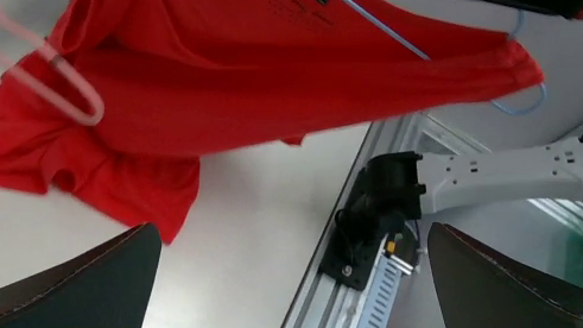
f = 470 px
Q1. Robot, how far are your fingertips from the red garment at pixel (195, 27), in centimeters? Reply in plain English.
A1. Distance from the claw tips to the red garment is estimated at 30.3 cm.

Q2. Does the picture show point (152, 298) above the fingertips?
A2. No.

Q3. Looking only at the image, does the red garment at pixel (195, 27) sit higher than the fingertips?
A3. Yes.

